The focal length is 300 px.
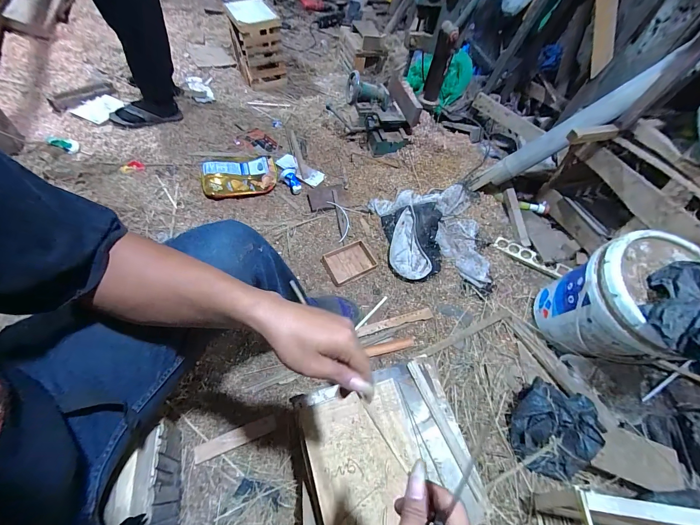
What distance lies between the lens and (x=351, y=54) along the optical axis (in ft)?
5.796

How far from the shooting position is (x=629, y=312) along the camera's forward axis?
68.6cm

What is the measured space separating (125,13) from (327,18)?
1.479m

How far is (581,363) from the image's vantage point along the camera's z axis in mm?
903

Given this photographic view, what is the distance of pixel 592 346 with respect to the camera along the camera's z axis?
833mm

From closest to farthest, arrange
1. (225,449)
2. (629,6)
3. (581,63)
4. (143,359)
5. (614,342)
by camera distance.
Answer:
1. (143,359)
2. (225,449)
3. (614,342)
4. (629,6)
5. (581,63)

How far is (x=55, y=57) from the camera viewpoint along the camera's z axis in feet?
4.716

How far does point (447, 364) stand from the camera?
0.866 metres

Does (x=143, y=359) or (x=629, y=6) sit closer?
(x=143, y=359)

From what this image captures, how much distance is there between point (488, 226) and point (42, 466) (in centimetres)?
130.5

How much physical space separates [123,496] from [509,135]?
174.0cm

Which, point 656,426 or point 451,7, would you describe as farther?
point 451,7

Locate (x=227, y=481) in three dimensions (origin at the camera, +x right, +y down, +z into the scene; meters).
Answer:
(-0.269, 0.483, 0.660)

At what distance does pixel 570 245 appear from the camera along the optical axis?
1.143 m

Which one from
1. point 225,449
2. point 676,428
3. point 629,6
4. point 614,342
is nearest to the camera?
point 225,449

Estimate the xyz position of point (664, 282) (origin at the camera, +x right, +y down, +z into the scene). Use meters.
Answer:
(0.705, 0.046, 0.673)

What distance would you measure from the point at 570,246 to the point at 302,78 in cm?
161.9

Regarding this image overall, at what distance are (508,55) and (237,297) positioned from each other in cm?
158.8

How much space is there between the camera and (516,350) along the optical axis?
3.132ft

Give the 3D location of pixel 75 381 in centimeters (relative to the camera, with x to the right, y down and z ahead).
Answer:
(-35.3, 15.3, 38.6)

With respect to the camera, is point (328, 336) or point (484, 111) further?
point (484, 111)

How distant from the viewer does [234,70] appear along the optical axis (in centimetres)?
167.9

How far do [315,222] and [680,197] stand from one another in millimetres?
1075
